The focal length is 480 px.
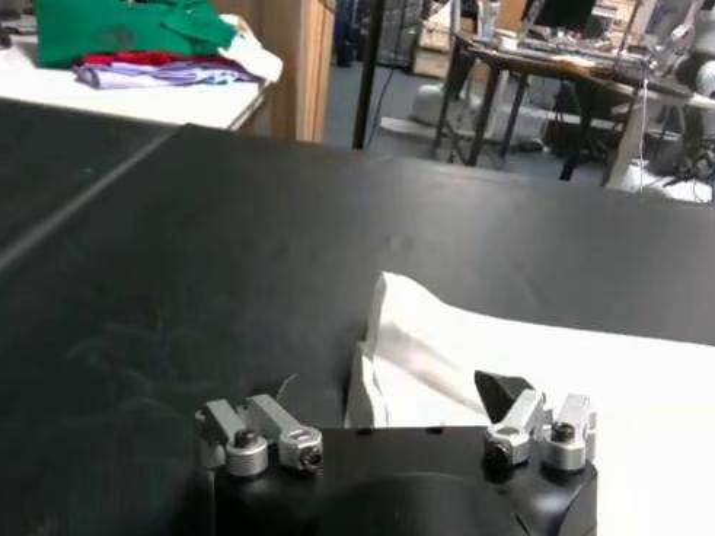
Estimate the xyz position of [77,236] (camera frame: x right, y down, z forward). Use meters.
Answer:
(-0.196, -0.022, 0.338)

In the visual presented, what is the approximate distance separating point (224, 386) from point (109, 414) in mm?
52

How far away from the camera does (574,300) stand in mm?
360

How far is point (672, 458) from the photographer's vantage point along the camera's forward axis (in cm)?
25.3

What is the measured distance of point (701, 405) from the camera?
0.267 meters

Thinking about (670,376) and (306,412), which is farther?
(670,376)

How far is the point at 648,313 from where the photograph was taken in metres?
0.358

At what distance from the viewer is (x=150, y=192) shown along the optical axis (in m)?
0.409

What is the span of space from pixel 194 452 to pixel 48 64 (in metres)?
0.724

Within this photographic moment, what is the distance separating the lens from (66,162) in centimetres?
43.8

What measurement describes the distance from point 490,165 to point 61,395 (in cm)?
319.5

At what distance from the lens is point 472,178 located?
0.551 m

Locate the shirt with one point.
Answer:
(603, 401)

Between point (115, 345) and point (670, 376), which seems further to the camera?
point (670, 376)

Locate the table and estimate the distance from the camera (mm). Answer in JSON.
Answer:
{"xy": [123, 264], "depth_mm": 319}

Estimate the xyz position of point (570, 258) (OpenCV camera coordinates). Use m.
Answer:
(0.188, -0.008, 0.416)

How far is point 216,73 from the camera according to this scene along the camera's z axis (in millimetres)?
754

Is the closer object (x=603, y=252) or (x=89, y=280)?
(x=89, y=280)

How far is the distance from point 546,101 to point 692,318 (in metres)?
4.104
